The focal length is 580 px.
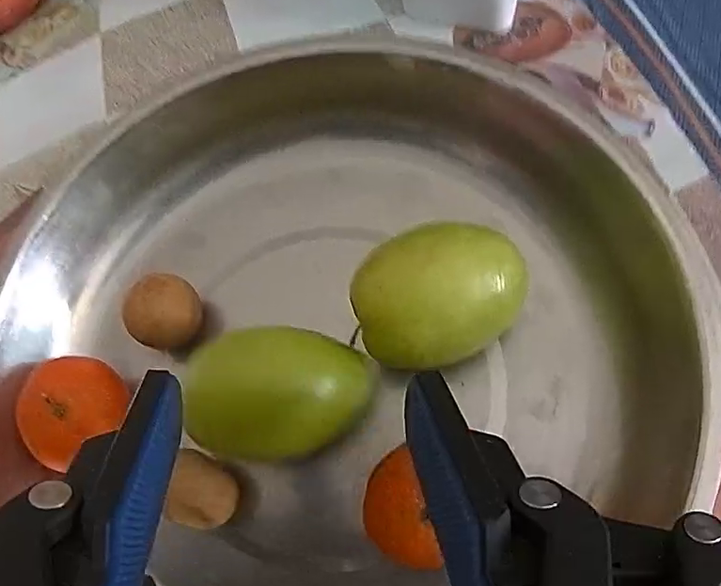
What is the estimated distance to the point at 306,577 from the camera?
0.163 meters

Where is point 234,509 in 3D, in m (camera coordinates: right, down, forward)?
(-0.038, 0.070, 0.172)

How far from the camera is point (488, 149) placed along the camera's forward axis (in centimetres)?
19.0

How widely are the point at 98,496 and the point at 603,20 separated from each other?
250mm

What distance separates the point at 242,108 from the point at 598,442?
16.4 cm

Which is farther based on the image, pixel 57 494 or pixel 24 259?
pixel 24 259

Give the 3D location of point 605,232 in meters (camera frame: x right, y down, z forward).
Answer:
(0.077, -0.017, 0.169)

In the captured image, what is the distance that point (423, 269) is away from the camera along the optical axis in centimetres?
15.2

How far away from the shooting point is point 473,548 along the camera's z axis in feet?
0.253

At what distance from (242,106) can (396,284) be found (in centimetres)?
9.4

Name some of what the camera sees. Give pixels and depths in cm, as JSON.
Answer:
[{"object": "steel bowl", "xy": [650, 213], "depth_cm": 15.3}, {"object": "green fruit", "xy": [278, 405], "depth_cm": 15.2}]

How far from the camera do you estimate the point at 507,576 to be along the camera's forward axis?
0.072 metres

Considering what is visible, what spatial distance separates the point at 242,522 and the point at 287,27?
0.202 metres

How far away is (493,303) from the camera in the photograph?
0.498ft

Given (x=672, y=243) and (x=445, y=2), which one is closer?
(x=672, y=243)

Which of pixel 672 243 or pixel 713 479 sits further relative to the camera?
pixel 672 243

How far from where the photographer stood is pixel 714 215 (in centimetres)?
18.1

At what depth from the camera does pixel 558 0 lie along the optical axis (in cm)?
22.3
